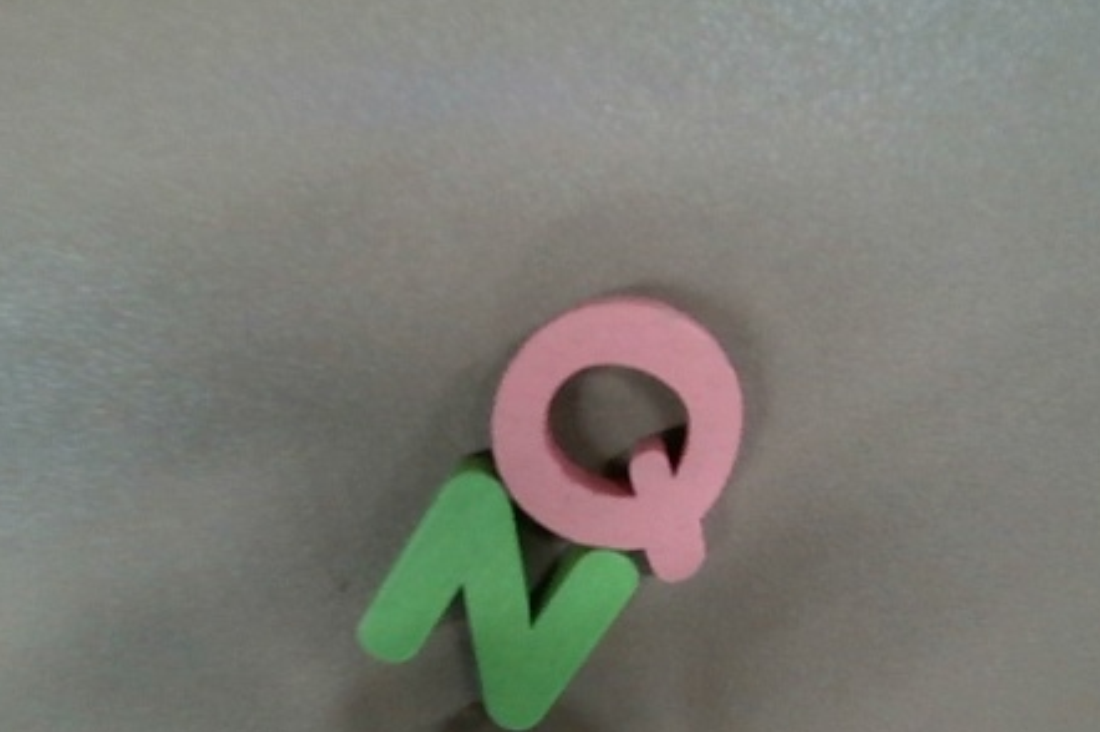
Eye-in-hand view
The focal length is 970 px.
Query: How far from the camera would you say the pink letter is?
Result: 132 mm
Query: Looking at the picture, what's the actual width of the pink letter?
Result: 33 mm
